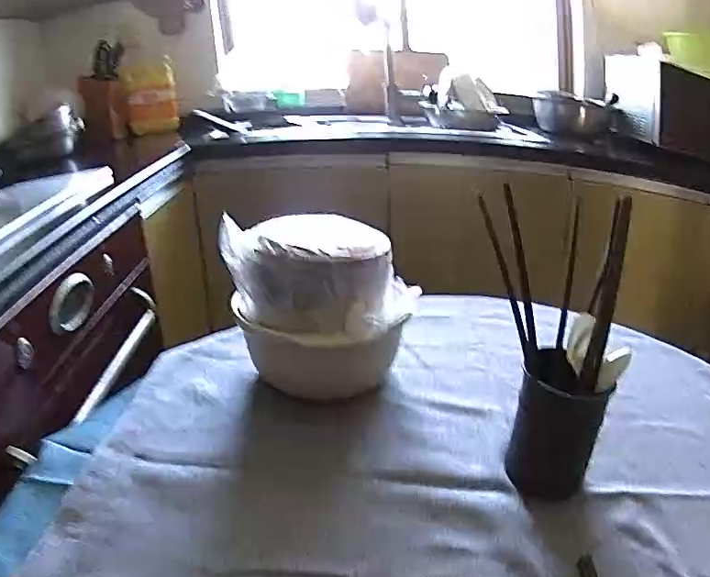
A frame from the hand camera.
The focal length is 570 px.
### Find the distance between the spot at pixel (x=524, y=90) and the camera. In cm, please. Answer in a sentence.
The spot at pixel (x=524, y=90) has a depth from the camera of 181cm.

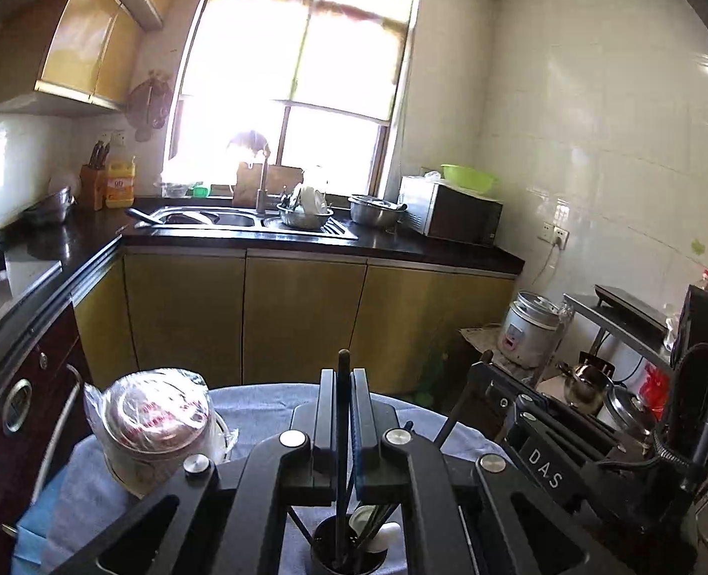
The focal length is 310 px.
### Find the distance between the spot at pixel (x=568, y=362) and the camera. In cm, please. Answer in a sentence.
The spot at pixel (x=568, y=362) has a depth from the camera of 107cm.

